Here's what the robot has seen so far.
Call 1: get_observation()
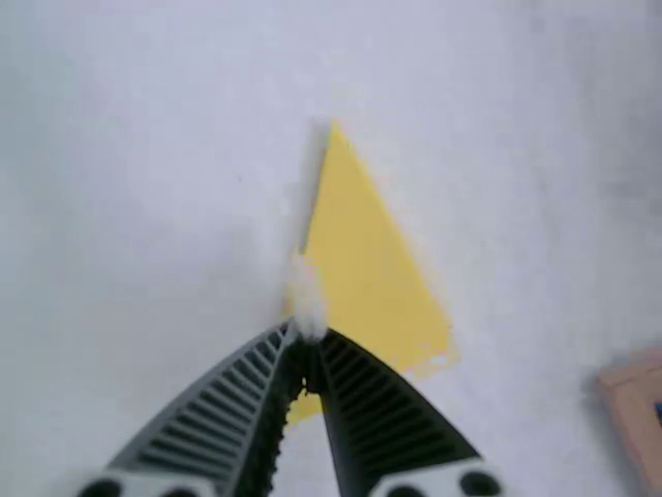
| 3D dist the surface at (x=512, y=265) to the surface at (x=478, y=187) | 2.6 centimeters. |
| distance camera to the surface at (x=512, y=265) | 13.7 centimeters. |
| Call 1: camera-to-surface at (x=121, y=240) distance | 14.3 centimeters. |
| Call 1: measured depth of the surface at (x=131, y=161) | 13.5 centimeters. |
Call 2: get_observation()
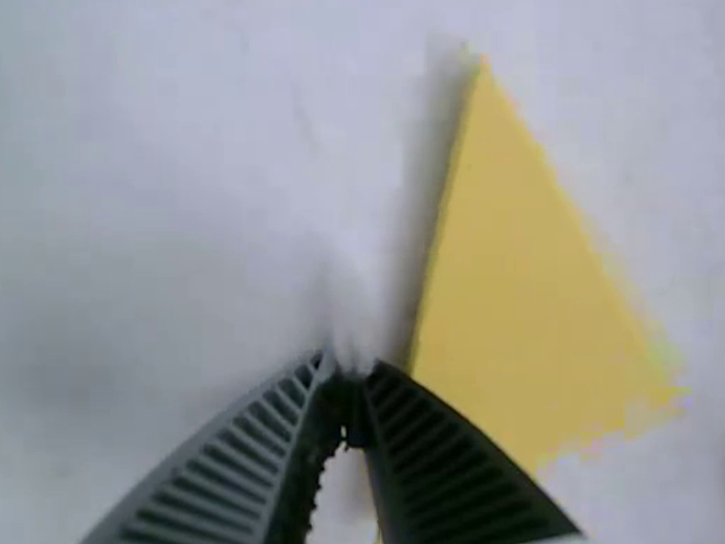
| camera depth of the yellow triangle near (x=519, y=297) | 12.0 centimeters. |
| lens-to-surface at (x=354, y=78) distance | 10.4 centimeters. |
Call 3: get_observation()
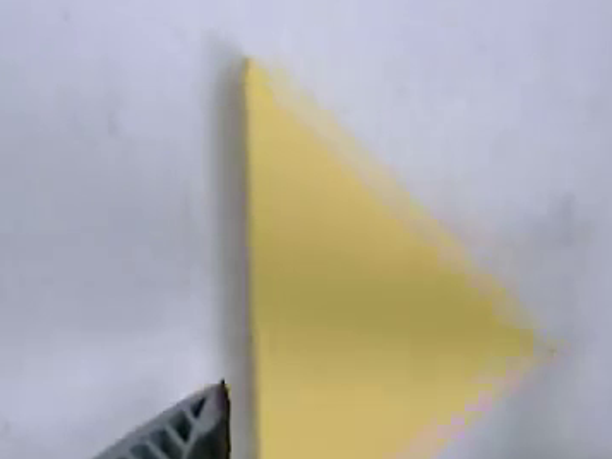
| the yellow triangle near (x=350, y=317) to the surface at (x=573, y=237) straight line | 3.8 centimeters. |
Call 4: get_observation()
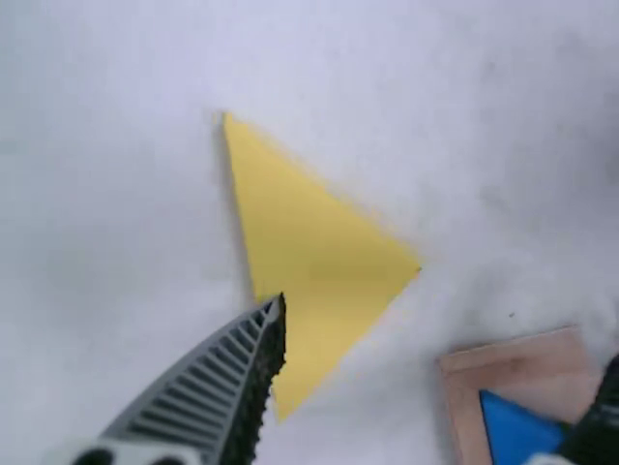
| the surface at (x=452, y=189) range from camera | 12.6 centimeters. |
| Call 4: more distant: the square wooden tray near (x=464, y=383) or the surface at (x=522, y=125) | The square wooden tray near (x=464, y=383). |
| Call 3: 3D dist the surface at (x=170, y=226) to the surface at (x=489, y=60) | 5.5 centimeters. |
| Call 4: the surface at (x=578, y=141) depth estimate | 11.8 centimeters. |
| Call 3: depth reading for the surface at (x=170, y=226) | 12.5 centimeters. |
